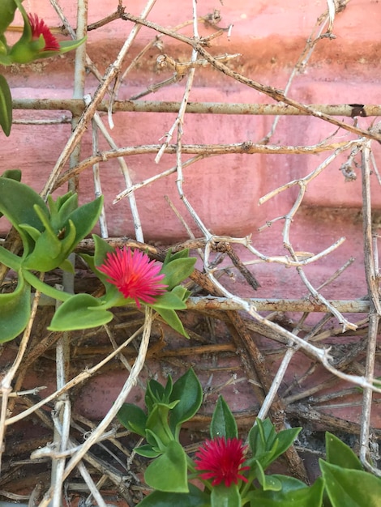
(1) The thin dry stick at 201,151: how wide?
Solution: 3 millimetres.
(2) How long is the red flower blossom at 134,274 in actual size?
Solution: 16 millimetres.
